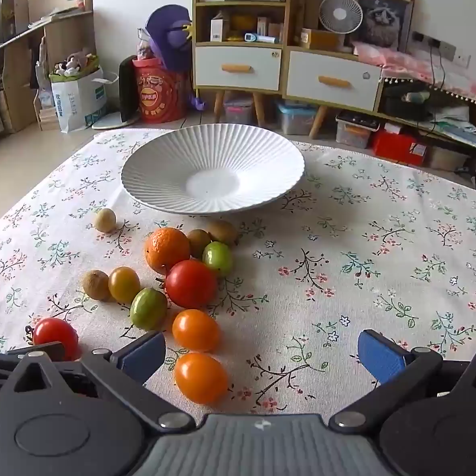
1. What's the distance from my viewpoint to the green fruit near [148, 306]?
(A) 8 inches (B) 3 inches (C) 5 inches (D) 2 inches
A
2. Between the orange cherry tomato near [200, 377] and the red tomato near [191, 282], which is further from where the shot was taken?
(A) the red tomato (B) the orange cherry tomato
A
